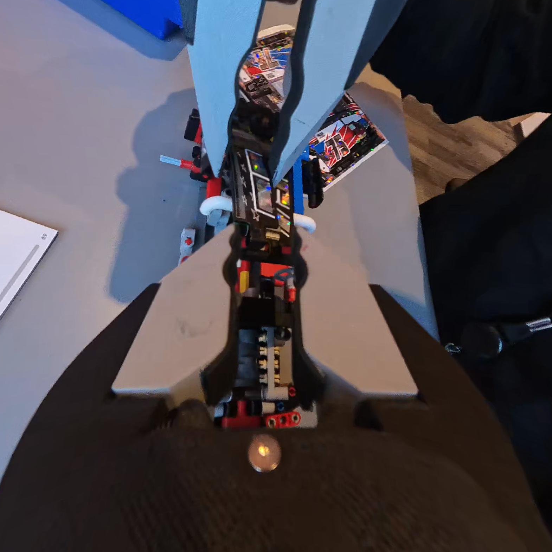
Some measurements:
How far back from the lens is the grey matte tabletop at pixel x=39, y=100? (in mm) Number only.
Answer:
189
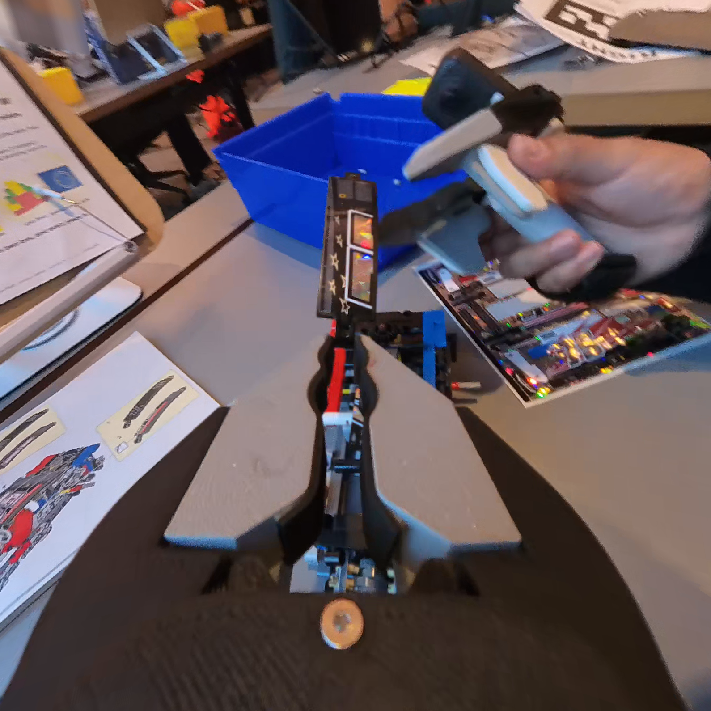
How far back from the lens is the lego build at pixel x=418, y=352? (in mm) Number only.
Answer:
256
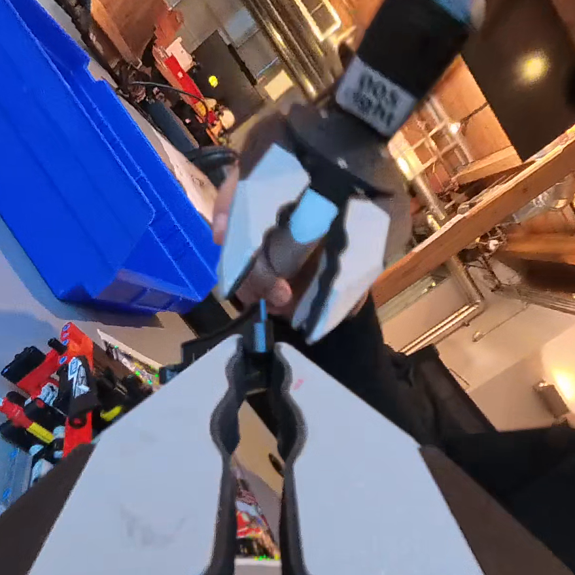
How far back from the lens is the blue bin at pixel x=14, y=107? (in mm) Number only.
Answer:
403
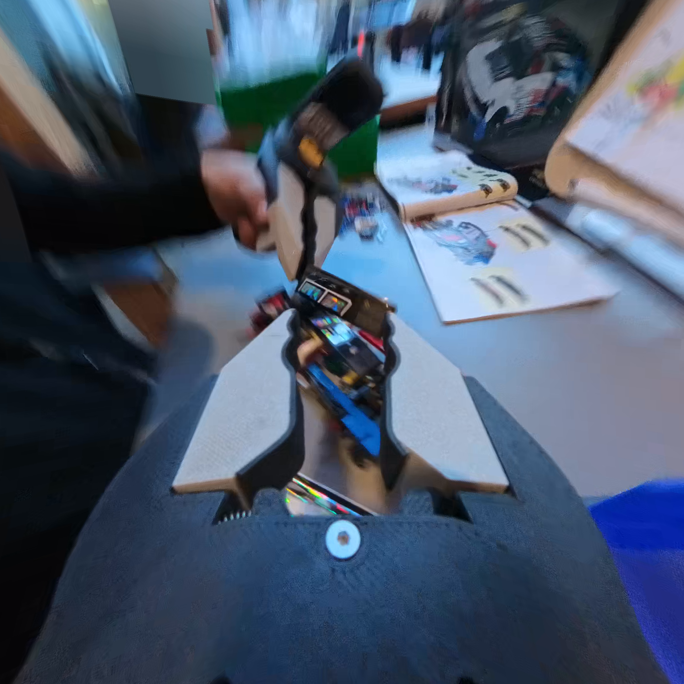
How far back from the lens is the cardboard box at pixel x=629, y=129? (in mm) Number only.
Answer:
321
